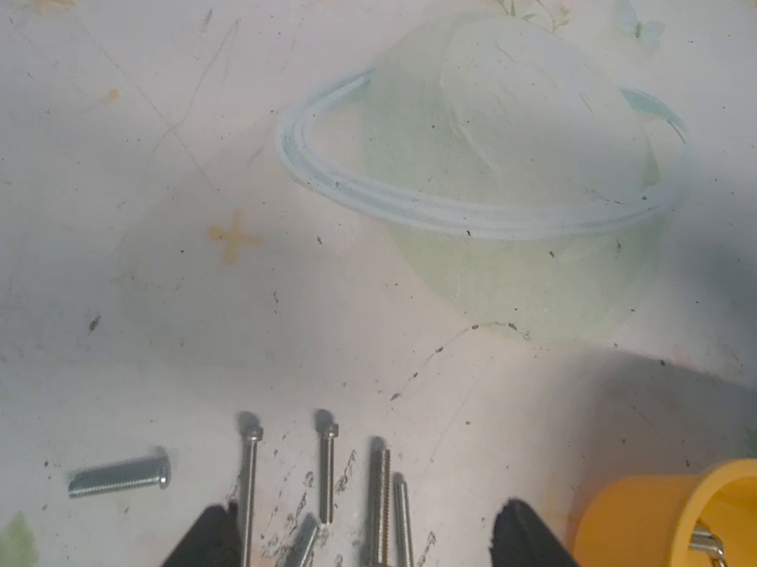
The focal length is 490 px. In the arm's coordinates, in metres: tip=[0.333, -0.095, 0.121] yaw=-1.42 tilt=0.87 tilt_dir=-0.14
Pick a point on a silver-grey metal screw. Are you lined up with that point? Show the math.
Silver-grey metal screw: at (252, 433)
Going straight down, the gripper lands at: (276, 465)
Error right in the image ≈ -0.010 m
Error up in the image ≈ 0.012 m
Image right, in the arm's axes = (cos(yaw), sin(yaw)) = (cos(-1.42), sin(-1.42)) = (0.150, -0.989)
Image up, in the arm's axes = (-sin(yaw), cos(yaw)) = (0.989, 0.150)
Move = error right × image right + error up × image up = -0.010 × (0.150, -0.989) + 0.012 × (0.989, 0.150) = (0.010, 0.012) m
New position = tip + move = (0.333, -0.095) + (0.010, 0.012) = (0.343, -0.083) m
Length of the move = √(0.010² + 0.012²) = 0.016 m
Lined up (within 0.02 m)? 0.016 < 0.02, so yes
